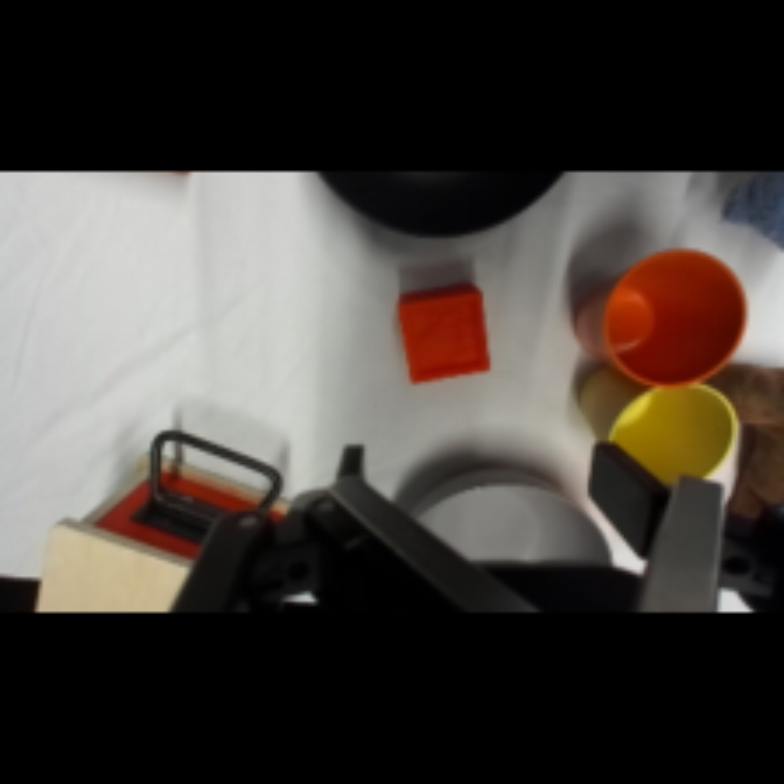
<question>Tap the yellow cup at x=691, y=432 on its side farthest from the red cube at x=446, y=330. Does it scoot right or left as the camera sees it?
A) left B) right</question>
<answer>A</answer>
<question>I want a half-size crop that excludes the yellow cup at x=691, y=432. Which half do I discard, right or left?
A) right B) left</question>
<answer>A</answer>
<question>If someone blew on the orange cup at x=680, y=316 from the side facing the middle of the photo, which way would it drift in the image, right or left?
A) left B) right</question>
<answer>B</answer>
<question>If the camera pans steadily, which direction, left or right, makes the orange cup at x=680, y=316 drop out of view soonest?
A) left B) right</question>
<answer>A</answer>
